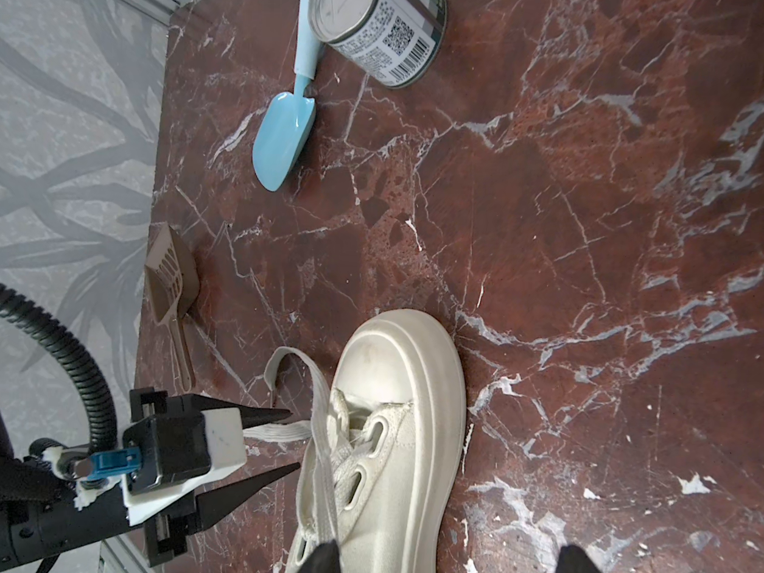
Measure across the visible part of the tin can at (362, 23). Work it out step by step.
Physical size ~ 9.4 cm
Edges: (309, 23), (445, 23)
Size in pixels = 445 - 309 = 136 px
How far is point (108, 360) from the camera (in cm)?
63.7
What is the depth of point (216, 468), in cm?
21.1
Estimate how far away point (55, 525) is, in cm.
23.3
